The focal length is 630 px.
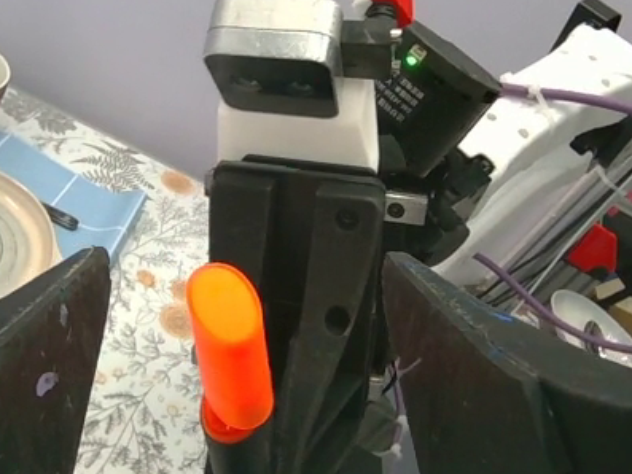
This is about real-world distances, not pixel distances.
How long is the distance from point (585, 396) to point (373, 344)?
163 mm

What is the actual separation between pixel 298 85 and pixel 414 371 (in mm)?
109

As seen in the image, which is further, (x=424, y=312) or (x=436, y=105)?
(x=436, y=105)

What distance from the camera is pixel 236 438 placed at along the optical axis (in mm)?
158

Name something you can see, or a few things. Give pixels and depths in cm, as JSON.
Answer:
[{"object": "orange-red cap", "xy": [230, 341], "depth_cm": 13.5}]

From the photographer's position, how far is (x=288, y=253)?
22.3 centimetres

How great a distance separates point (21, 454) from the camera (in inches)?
3.56

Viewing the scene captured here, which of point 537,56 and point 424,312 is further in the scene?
point 537,56

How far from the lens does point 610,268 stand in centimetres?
108.7

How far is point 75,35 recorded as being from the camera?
0.711 metres

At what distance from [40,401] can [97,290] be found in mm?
38

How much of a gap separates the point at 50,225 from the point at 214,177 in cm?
39.2

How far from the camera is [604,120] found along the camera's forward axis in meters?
0.469

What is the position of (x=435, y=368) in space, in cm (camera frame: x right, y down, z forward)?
(2.0, 2.2, 10.9)

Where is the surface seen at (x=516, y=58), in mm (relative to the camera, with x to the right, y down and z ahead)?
(220, -198, 700)

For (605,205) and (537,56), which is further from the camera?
(605,205)

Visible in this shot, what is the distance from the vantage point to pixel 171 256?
2.114 feet

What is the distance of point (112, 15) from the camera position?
2.281 feet
